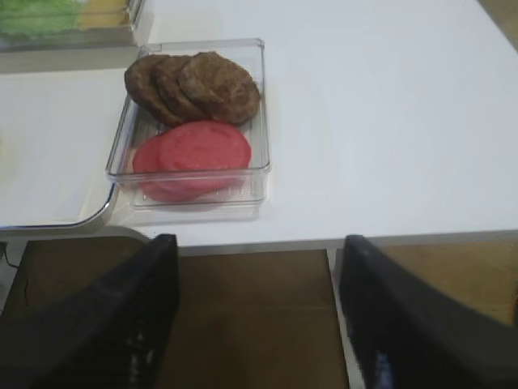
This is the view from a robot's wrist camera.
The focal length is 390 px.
**Question:** Measure how far the brown meat patty located at x=214, y=83 sits above or below the gripper's centerline in the wrist view. [cm] Number only. Positive means up.
**Answer:** 1.5

**Question:** In image terms, is the brown meat patty located at x=214, y=83 left of the end effector? True or false?
**Answer:** true

**Question:** From the tips of the fingers, how far forward along the approach axis is the brown meat patty located at x=214, y=83, in cm? Number only.
**Answer:** 29.8

